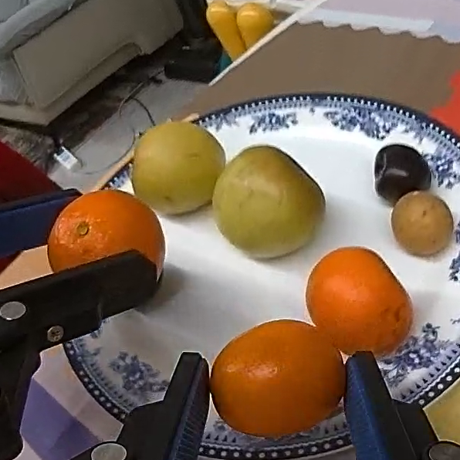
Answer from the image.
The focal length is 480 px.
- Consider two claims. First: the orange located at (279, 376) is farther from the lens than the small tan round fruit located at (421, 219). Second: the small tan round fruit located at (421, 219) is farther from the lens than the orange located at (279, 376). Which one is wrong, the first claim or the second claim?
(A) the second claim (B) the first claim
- B
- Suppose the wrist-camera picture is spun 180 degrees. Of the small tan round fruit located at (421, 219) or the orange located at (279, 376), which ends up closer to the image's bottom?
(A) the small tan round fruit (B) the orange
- A
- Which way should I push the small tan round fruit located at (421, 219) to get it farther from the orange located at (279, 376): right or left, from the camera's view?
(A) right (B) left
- A
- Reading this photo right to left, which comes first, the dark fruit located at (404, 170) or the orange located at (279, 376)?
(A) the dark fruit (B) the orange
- A
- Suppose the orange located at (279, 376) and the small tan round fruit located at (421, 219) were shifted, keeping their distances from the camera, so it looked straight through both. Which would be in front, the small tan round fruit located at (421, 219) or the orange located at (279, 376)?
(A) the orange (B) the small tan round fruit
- A
